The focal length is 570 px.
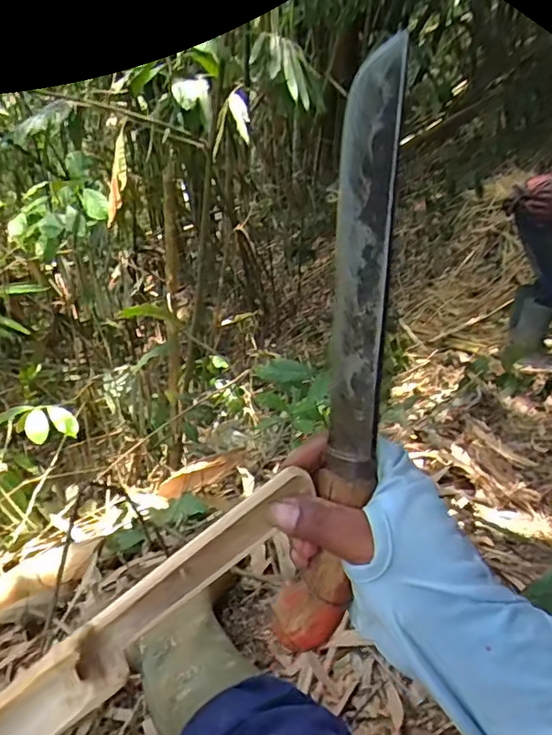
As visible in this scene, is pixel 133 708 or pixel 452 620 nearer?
pixel 452 620

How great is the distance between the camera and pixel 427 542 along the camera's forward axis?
0.971 feet

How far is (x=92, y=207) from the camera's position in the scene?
8.140 feet

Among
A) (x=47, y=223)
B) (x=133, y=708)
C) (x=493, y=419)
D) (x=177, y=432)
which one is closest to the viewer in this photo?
(x=133, y=708)

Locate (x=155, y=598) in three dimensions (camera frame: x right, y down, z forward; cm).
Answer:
(-6.7, 12.9, 31.7)

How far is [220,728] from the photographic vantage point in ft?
2.102

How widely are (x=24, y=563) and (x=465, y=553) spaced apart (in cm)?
121.4

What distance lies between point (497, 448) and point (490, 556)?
535mm

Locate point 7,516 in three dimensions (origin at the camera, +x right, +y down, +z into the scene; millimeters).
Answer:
(-907, 506, 1923)

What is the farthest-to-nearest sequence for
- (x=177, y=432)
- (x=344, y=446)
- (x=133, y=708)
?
(x=177, y=432), (x=133, y=708), (x=344, y=446)

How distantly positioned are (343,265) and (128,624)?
0.233m

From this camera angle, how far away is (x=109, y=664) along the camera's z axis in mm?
310

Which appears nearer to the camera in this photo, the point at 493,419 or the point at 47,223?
the point at 493,419

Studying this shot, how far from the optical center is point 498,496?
128.3 cm

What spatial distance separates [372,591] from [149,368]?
2705 millimetres

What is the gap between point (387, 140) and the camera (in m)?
0.292

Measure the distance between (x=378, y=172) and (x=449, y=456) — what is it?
122.9 cm

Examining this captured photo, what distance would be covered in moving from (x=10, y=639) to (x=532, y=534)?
1012 millimetres

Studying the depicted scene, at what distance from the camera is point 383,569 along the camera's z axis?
0.286 m

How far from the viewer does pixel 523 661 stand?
0.286 meters

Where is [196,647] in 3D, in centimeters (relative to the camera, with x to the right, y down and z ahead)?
(-11.4, 40.1, 81.1)

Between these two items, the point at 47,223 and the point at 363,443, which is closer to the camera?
the point at 363,443

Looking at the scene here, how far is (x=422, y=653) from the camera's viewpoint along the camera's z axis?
11.56 inches
